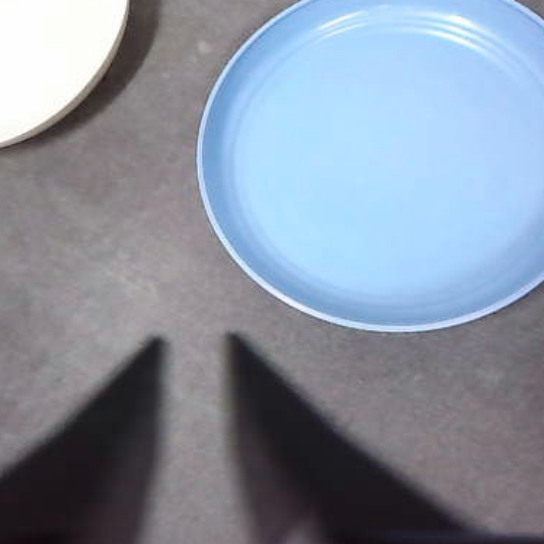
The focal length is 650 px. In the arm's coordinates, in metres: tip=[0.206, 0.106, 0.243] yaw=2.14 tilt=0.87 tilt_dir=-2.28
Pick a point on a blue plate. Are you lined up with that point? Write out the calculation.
Blue plate: at (400, 150)
Where the gripper would land if lowered straight down: (337, 455)
Gap right in the picture ~ 0.048 m
Gap up in the picture ~ 0.152 m
Picture right, in the arm's axes = (cos(yaw), sin(yaw)) = (cos(2.14), sin(2.14)) = (-0.539, 0.842)
Picture up, in the arm's axes = (-sin(yaw), cos(yaw)) = (-0.842, -0.539)
Move = gap right * picture right + gap up * picture up = 0.048 * (-0.539, 0.842) + 0.152 * (-0.842, -0.539) = (-0.154, -0.042) m
Target = tip + move = (0.206, 0.106) + (-0.154, -0.042) = (0.052, 0.064) m
Length of the move = sqrt((-0.154)**2 + (-0.042)**2) = 0.160 m
Lined up (within 0.02 m)? 0.160 >= 0.02, so no
